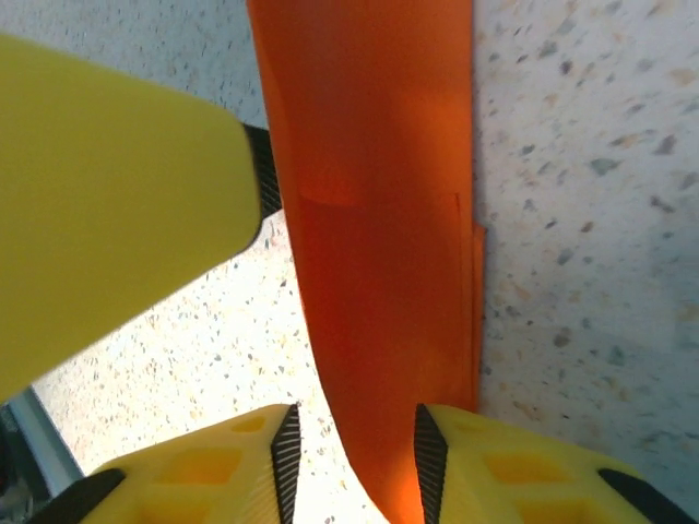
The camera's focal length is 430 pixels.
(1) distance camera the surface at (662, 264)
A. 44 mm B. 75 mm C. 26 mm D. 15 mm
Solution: B.
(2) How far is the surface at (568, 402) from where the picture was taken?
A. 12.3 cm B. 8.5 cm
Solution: B.
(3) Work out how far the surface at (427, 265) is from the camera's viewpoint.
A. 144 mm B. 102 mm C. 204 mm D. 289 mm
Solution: B.
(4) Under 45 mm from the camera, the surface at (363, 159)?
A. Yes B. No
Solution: B.
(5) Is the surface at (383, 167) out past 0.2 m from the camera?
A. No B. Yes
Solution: A.
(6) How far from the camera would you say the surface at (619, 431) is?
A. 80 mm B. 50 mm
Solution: A.
